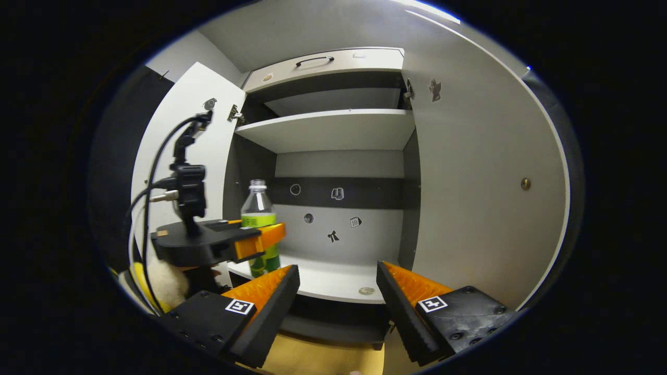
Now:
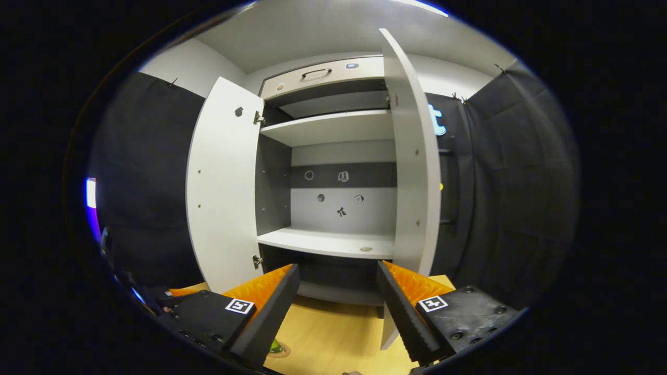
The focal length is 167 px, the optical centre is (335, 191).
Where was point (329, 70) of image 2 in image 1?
[331, 58]
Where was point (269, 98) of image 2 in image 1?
[253, 91]
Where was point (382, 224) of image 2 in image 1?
[382, 254]
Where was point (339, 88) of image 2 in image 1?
[341, 80]
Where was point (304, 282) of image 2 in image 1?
[292, 314]
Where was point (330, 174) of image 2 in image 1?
[322, 190]
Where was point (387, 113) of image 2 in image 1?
[405, 113]
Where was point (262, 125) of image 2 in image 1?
[240, 123]
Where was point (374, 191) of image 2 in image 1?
[374, 213]
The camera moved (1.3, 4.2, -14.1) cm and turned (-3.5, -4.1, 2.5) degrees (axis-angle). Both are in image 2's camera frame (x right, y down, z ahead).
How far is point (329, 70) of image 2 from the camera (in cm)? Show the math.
Same point in image 1: (331, 58)
Lens distortion: too large to triangulate
Depth by eye ≈ 45.0 cm
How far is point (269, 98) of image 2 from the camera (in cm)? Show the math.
Same point in image 1: (253, 91)
Lens distortion: too large to triangulate
Depth by eye ≈ 52.8 cm
